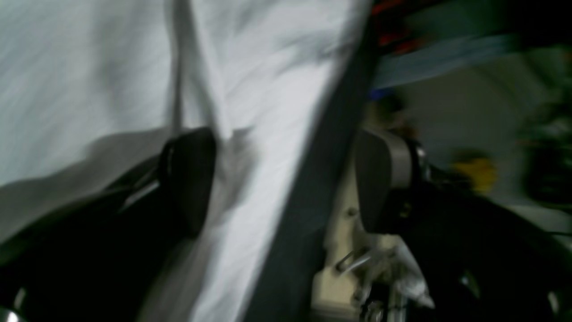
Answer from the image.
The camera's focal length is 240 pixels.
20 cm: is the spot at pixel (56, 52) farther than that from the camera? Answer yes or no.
no
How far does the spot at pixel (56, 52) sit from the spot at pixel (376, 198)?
It's about 13.0 cm.
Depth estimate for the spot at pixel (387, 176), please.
Estimated at 7.4 cm.
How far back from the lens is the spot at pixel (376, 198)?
I'd say 8.1 cm.
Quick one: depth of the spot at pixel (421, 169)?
Estimated at 7.1 cm.
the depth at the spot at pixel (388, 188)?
The camera is 7.3 cm from the spot at pixel (388, 188).
